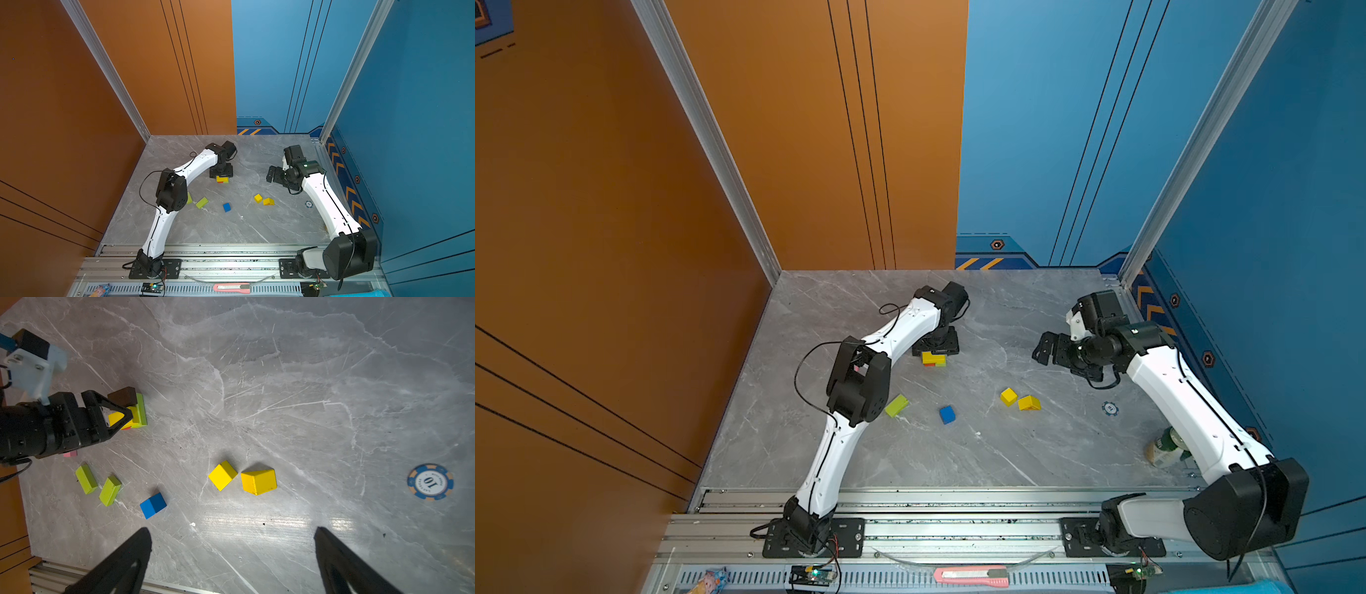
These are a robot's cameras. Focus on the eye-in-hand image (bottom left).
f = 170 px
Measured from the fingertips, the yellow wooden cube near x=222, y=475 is 16.2 cm away.
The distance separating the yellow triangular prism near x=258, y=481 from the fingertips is 15.5 cm.
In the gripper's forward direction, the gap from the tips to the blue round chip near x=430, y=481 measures 9.1 cm.
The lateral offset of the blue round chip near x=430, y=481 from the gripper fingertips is 23.6 cm right.
